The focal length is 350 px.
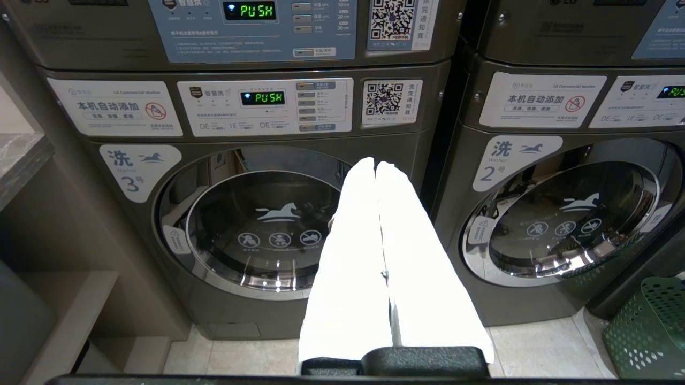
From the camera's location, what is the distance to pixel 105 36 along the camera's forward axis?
0.494 metres

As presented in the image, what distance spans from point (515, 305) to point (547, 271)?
0.196 metres

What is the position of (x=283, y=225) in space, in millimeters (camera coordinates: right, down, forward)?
(-141, 67, 830)

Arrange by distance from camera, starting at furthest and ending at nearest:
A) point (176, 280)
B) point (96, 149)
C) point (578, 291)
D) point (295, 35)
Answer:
1. point (578, 291)
2. point (176, 280)
3. point (96, 149)
4. point (295, 35)

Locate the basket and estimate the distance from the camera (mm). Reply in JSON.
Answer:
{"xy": [650, 326], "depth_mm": 1024}

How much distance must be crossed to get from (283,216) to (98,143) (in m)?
0.380

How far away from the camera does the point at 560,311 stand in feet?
4.101

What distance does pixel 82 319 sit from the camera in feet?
2.785

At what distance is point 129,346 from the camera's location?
1.171 meters

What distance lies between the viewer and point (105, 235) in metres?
0.810

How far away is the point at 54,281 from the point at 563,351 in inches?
62.49

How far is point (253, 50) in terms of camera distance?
1.707ft

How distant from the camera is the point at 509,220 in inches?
34.31

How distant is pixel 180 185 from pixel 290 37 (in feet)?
1.242

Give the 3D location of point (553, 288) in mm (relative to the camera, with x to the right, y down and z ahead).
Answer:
(664, 291, 1119)

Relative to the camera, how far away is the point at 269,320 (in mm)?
1123

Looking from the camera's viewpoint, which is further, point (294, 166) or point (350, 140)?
point (294, 166)

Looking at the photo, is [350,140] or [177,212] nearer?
[350,140]
